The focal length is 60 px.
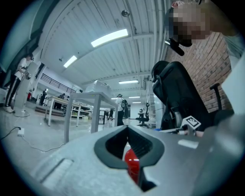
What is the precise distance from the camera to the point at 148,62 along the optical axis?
2.352 metres

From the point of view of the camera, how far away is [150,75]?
113.82 inches

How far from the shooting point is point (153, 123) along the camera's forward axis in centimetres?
217.2

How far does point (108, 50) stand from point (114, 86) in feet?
9.052

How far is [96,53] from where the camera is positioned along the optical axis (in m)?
1.934

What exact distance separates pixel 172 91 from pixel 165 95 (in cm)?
9.2

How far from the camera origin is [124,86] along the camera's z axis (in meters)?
4.425

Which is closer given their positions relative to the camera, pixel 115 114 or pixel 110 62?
pixel 115 114

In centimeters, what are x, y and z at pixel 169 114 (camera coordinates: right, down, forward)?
(31.1, 12.5, 34.4)

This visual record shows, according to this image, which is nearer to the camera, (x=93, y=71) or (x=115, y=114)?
(x=115, y=114)

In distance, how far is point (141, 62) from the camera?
2427 mm

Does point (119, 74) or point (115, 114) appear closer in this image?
point (115, 114)

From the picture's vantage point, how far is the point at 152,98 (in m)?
2.495

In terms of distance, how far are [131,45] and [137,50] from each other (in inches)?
13.79

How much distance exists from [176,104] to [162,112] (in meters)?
0.731

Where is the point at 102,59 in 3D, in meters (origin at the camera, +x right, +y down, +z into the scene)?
(-1.070, -1.733, 2.244)

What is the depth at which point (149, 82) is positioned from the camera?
324.2cm
